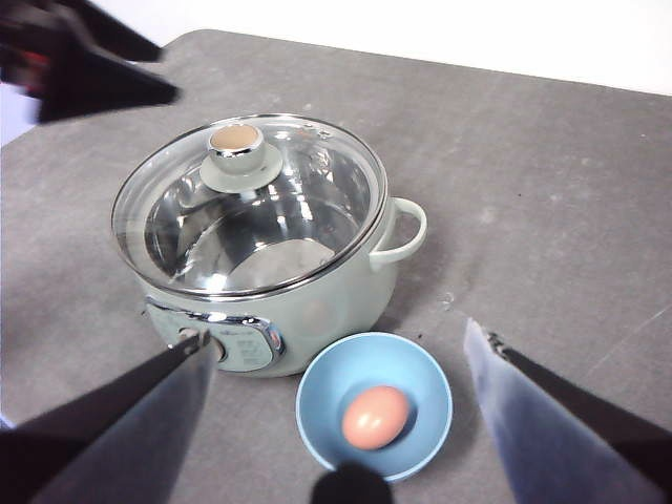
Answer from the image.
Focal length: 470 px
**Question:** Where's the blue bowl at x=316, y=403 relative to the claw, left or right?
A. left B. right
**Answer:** A

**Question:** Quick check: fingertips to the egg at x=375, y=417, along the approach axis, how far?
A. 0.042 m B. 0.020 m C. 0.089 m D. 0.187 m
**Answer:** D

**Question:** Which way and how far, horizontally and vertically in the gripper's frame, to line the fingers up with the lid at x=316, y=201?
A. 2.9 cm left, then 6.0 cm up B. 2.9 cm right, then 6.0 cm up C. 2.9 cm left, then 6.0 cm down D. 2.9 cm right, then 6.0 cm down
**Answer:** C

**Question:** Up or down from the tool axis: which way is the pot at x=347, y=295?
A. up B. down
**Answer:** B

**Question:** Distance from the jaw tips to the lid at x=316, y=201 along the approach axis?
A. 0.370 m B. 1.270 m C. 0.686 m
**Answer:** A

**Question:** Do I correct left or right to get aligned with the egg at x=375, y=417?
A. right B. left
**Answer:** A

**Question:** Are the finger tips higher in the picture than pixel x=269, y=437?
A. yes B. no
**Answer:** A

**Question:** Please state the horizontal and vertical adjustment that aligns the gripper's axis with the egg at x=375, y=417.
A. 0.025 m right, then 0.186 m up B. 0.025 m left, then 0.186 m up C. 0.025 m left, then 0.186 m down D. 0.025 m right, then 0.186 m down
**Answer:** D

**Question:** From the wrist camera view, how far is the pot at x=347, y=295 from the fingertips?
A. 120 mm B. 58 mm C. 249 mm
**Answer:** C

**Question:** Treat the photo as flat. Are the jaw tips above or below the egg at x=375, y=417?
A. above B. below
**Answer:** A

